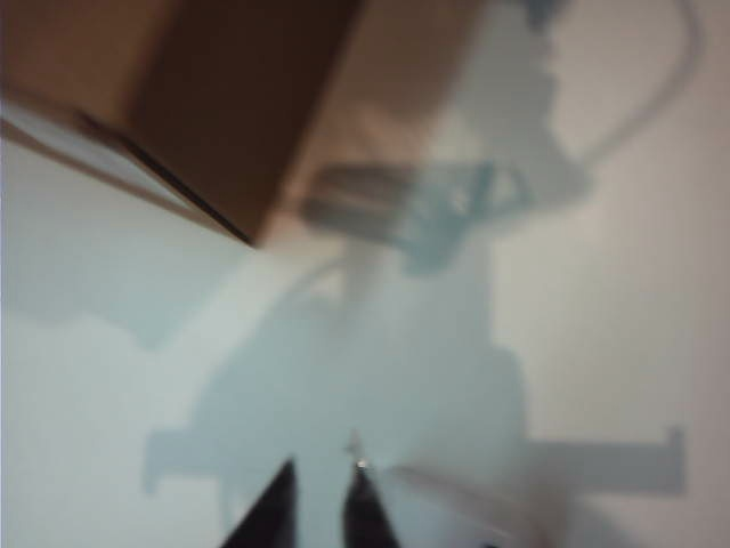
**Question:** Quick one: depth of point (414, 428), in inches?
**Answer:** 7.2 inches or so.

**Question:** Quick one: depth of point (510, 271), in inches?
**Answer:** 7.5 inches or so.

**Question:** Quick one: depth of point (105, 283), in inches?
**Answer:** 8.2 inches or so.

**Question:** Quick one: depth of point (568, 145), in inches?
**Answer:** 7.8 inches or so.

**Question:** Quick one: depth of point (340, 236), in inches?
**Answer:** 7.9 inches or so.

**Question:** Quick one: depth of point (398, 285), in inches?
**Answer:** 7.6 inches or so.

